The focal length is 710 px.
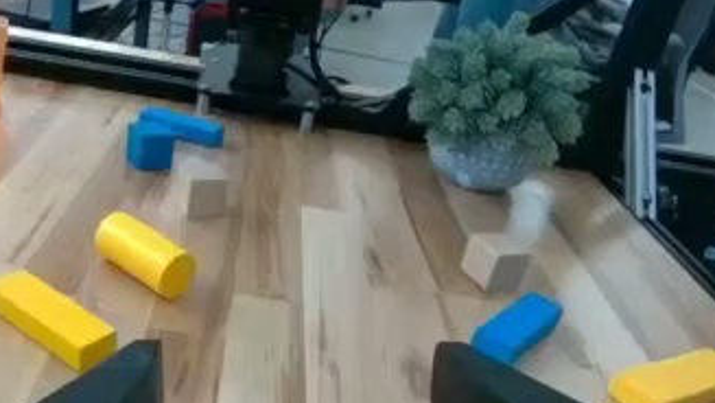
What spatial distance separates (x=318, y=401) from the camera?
35.5cm

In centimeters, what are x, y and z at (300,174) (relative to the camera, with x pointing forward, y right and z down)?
(62.2, -5.2, -2.3)

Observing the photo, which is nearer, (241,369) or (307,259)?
(241,369)

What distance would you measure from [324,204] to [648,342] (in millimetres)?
248

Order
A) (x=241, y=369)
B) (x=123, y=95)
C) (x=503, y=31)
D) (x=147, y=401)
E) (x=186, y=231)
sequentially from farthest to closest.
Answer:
1. (x=123, y=95)
2. (x=503, y=31)
3. (x=186, y=231)
4. (x=241, y=369)
5. (x=147, y=401)

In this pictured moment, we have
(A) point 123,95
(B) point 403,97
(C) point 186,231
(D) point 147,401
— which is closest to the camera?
(D) point 147,401

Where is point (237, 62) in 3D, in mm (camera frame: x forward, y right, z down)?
(757, -130, -147)

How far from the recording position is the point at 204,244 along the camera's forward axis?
1.545 feet

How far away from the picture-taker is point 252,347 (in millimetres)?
381

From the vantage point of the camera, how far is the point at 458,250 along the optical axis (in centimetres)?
55.3

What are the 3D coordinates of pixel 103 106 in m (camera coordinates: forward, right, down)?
(0.671, -0.248, -0.093)

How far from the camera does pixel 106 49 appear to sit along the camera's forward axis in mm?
773

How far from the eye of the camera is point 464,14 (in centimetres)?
180.7

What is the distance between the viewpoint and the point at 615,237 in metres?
0.643

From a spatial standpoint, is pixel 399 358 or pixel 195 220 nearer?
pixel 399 358

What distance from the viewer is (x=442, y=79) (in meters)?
0.630

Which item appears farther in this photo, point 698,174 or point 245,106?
point 698,174

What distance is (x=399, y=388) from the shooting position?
15.01 inches

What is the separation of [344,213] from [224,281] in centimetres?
15.4

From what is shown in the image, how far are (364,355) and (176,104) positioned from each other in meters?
0.416

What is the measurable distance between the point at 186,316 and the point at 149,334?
2.9cm

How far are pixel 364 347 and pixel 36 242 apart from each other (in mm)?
215

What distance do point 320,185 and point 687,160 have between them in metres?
0.432
